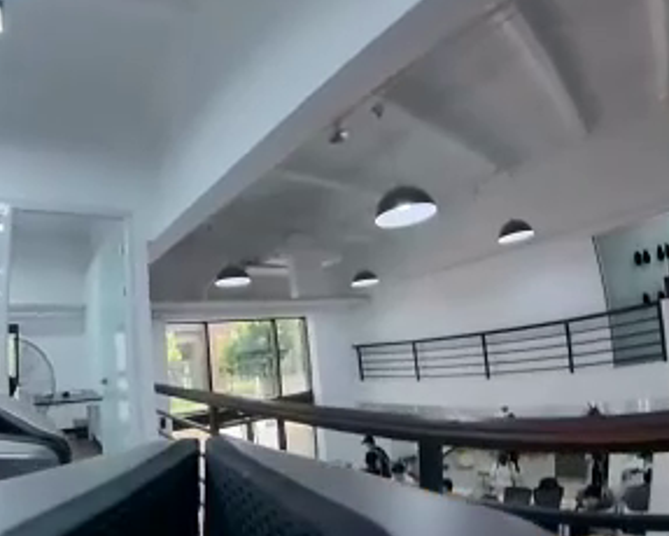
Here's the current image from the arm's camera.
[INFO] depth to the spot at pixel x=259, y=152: 148 centimeters
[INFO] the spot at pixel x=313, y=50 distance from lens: 120 centimeters
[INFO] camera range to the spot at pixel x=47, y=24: 153 centimeters
